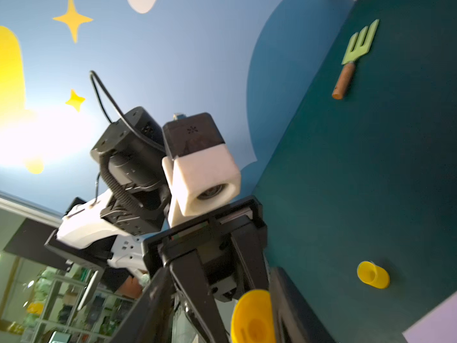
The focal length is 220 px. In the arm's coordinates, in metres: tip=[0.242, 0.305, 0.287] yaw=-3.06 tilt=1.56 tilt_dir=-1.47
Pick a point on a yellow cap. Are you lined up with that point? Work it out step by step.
Yellow cap: pixel (254, 341)
Spot straight below the gripper: (226, 284)
Offset right in the picture ~ -0.013 m, after correcting for the viewing angle (in raw pixels, the point is right of the landing spot)
Offset up in the picture ~ -0.010 m
Picture right, in the arm's axes = (cos(yaw), sin(yaw)) = (cos(-3.06), sin(-3.06)) = (-0.997, -0.082)
Picture up, in the arm's axes = (-sin(yaw), cos(yaw)) = (0.082, -0.997)
Move = offset right * picture right + offset up * picture up = -0.013 * (-0.997, -0.082) + (-0.010) * (0.082, -0.997) = (0.012, 0.011) m
New position = tip + move = (0.242, 0.305) + (0.012, 0.011) = (0.254, 0.316) m
Distance to move = sqrt(0.012**2 + 0.011**2) = 0.016 m
Lined up (within 0.02 m)? 0.016 < 0.02, so yes
